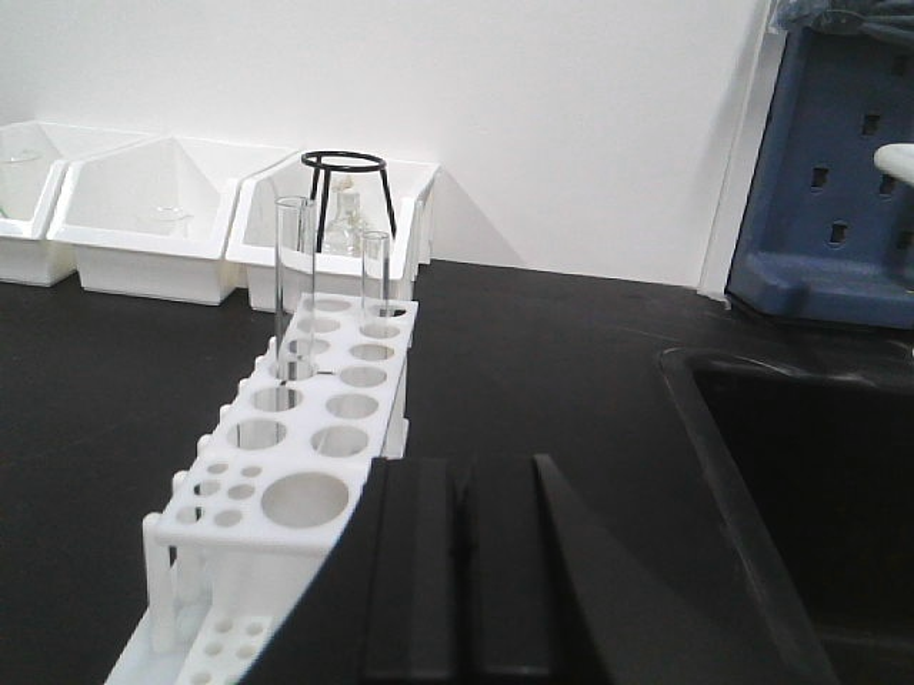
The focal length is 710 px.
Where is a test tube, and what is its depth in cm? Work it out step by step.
Location: (296, 236)
Edge pixels: (294, 196), (294, 378)
Size in pixels = 378 - 196 = 182 px
True size ≈ 8.6 cm
Depth = focal length * true size / size in pixels = 710 * 8.6 / 182 = 33.5 cm
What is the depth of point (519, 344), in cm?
63.7
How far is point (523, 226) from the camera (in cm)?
81.9
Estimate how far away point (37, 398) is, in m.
0.487
